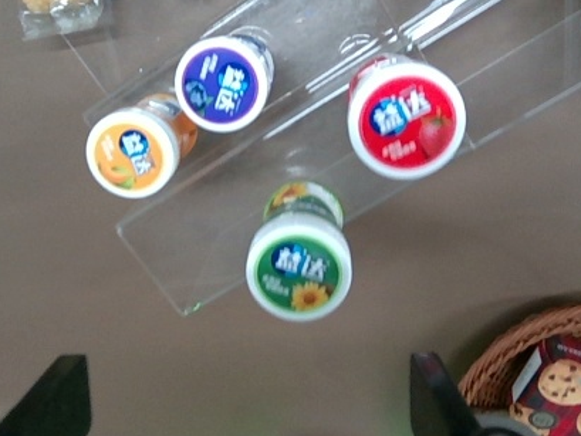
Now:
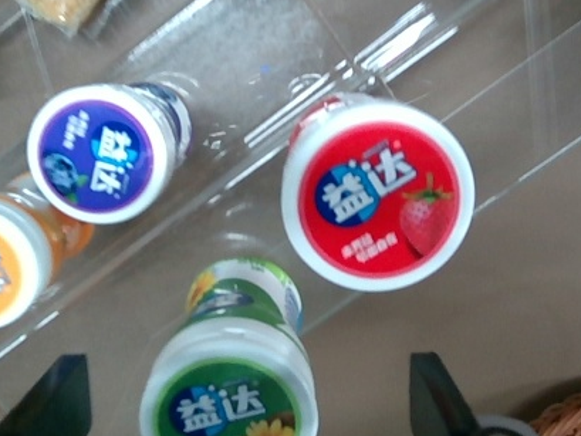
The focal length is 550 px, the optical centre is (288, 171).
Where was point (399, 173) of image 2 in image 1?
[420, 106]
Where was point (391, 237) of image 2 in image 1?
[412, 144]
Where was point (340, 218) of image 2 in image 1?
[383, 130]
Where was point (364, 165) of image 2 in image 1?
[400, 99]
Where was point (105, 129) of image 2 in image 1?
[228, 67]
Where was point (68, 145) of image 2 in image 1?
[203, 76]
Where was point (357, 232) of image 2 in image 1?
[392, 139]
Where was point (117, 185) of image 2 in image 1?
[232, 106]
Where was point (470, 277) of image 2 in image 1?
[476, 208]
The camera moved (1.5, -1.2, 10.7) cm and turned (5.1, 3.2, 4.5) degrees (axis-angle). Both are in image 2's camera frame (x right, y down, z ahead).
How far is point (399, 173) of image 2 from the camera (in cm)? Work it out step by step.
Match in image 1: (420, 106)
Lens distortion: small
Without the rotation = (420, 106) rotated by (-5.1, -3.2, -4.5) degrees = (384, 147)
Parallax in y = 147 - 173 = -26 px
Pixels from centre = 147 - 171 = -24 px
Depth = (focal length × move down - pixels from centre × move ahead) / parallax = (550 × (-1.2) - (-24) × 10.7) / (-26) = (-660 - (-256.8)) / (-26) = -403.2 / (-26) = 15.5 cm
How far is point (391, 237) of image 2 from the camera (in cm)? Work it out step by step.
Match in image 1: (412, 144)
Lens distortion: small
Without the rotation = (412, 144) rotated by (-5.1, -3.2, -4.5) degrees = (379, 185)
Parallax in y = 185 - 237 = -52 px
Pixels from centre = 185 - 171 = 14 px
Depth = (focal length × move down - pixels from centre × move ahead) / parallax = (550 × (-1.2) - 14 × 10.7) / (-52) = (-660 - 149.8) / (-52) = -809.8 / (-52) = 15.6 cm
